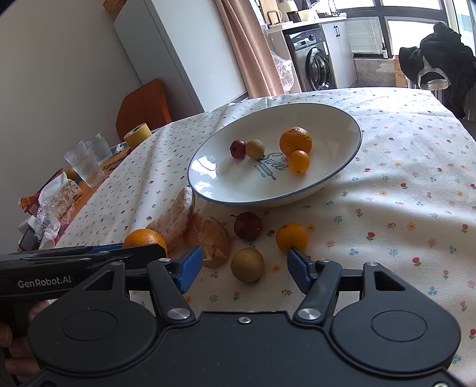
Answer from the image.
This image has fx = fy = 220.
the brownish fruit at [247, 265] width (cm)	2.6
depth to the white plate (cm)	28.1
